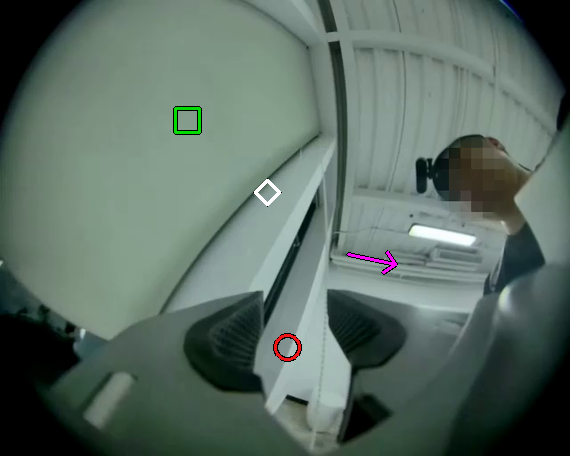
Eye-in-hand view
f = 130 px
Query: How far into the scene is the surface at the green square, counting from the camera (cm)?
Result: 18
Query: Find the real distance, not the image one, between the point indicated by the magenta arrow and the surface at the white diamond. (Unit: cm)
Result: 244
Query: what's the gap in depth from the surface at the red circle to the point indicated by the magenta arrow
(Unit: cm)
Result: 117
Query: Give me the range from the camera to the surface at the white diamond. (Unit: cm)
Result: 44
